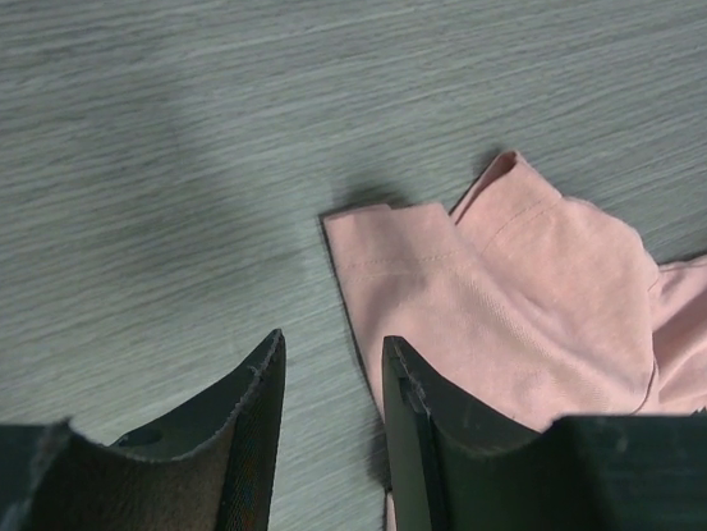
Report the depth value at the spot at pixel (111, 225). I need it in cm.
16.2 cm
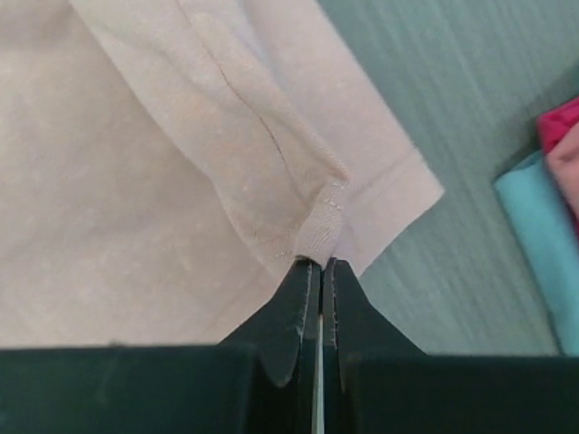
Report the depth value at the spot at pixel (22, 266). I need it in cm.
21.4 cm
